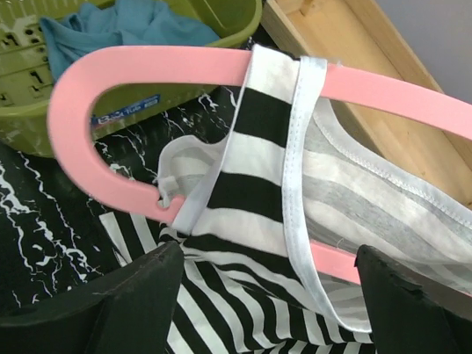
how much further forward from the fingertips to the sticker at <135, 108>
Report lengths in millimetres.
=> 311
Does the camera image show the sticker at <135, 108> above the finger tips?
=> yes
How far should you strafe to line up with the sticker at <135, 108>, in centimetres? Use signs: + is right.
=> -18.9
